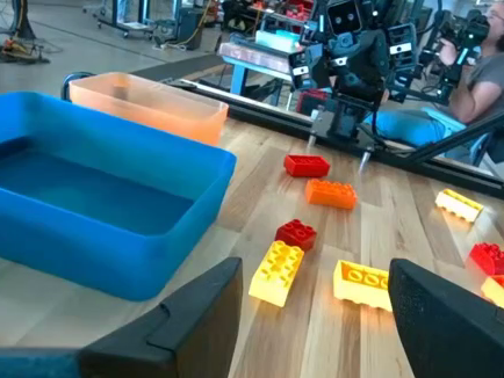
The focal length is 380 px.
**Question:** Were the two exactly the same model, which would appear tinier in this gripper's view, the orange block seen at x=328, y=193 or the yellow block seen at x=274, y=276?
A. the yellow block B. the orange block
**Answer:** B

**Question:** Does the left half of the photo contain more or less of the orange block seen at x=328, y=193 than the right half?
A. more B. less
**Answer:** B

